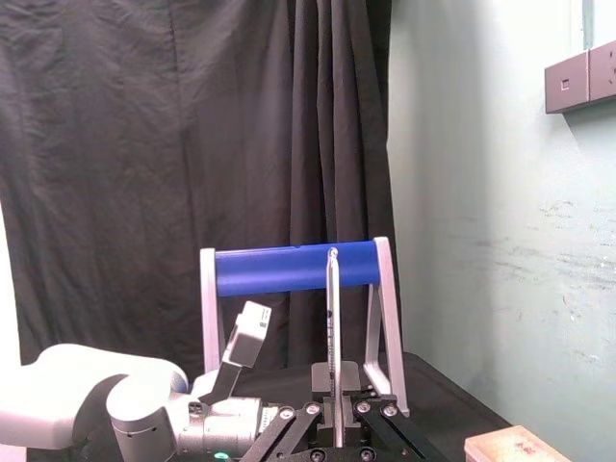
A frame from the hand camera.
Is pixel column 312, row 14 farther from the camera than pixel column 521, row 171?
Yes

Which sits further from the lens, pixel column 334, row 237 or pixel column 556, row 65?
Pixel column 334, row 237, I'd say.

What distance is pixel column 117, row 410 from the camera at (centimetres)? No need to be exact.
About 35 centimeters.

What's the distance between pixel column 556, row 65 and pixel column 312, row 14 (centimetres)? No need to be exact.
I get 67 centimeters.

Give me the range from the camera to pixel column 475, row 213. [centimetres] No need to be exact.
100 centimeters or so.

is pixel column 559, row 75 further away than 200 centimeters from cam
No

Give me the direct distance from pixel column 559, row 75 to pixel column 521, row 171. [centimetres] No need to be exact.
About 22 centimeters, straight-line.

